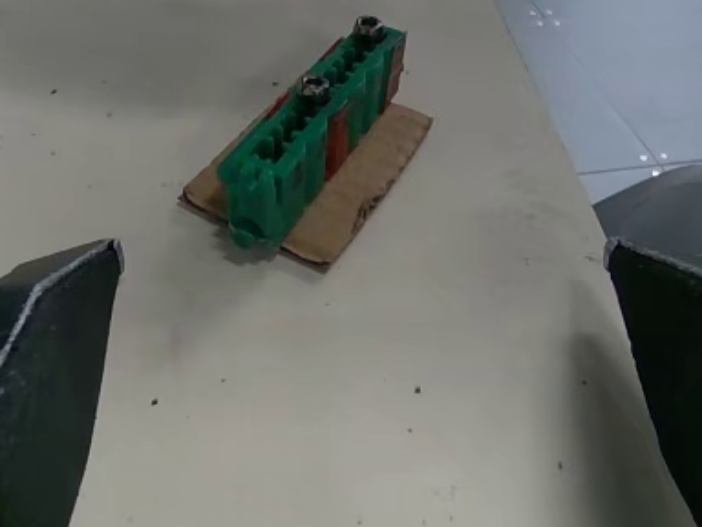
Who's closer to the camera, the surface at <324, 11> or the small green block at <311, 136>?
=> the small green block at <311, 136>
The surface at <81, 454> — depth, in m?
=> 0.089 m
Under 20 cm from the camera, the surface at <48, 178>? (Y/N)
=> Y
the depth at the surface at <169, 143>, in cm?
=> 13.0 cm
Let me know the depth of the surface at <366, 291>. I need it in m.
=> 0.115 m
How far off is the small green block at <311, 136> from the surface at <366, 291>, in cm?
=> 2.6 cm
